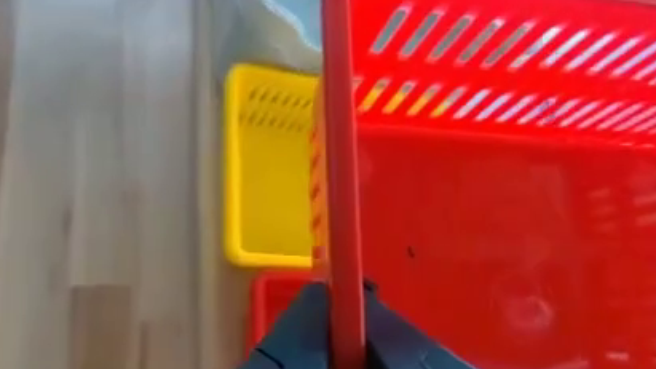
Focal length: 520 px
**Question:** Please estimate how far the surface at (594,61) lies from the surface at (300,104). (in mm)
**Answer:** 206 mm

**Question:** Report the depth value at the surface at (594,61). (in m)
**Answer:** 0.148 m

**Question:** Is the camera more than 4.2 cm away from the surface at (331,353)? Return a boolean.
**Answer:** true

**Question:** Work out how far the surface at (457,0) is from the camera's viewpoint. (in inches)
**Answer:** 4.8 in

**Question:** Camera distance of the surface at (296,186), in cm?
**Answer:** 36.4 cm

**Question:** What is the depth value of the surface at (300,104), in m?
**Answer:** 0.333 m

